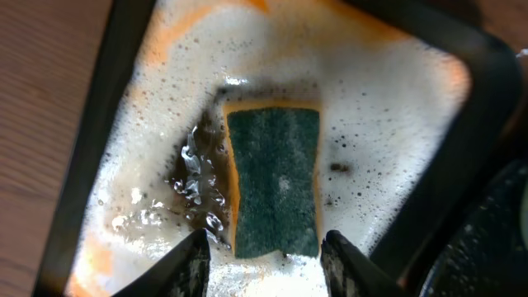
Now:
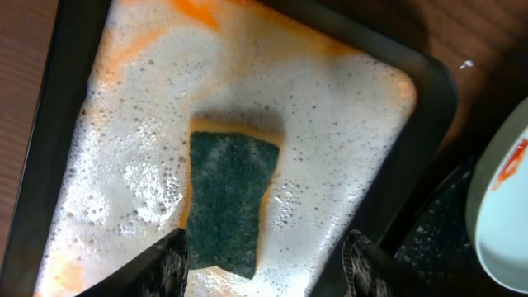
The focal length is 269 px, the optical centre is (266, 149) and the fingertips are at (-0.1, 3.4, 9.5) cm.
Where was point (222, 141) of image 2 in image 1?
[259, 116]
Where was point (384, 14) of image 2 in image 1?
out of view
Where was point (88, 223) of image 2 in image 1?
[119, 209]
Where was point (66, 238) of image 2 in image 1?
[98, 224]
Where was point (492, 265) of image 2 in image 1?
out of view
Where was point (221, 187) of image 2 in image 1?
[267, 165]
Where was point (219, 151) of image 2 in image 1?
[259, 128]
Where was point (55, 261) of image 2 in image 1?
[89, 245]
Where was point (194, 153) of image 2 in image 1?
[234, 135]
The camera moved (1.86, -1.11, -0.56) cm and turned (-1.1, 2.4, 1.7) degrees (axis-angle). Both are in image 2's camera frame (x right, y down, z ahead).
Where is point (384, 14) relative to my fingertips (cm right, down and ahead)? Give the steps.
Same point in image 1: out of view, so can't triangulate
Depth ≈ 15.5 cm
Right of the camera ≈ 6.9 cm
Down from the camera ≈ -7.9 cm
Offset = (right, down, depth) - fingertips = (6.9, -7.9, 15.5) - (-0.1, 3.4, 9.5) = (7.0, -11.3, 6.0) cm
Would closing now pinch that exact spot? no
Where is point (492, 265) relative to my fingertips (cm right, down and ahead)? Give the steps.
Same point in image 1: out of view, so can't triangulate
Depth ≈ 18.3 cm
Right of the camera ≈ 15.6 cm
Down from the camera ≈ 8.0 cm
Offset = (right, down, depth) - fingertips = (15.6, 8.0, 18.3) - (-0.1, 3.4, 9.5) = (15.7, 4.6, 8.8) cm
Would closing now pinch that exact spot? no
